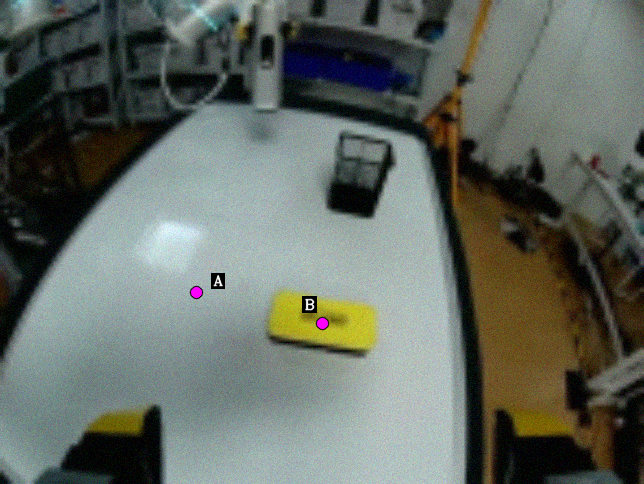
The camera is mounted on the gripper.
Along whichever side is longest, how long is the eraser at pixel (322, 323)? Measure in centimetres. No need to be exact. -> ~11 cm.
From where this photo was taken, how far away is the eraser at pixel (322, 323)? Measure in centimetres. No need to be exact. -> ~30 cm.
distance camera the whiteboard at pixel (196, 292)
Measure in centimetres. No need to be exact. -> ~32 cm.
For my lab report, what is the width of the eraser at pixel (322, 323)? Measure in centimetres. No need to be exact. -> ~5 cm.
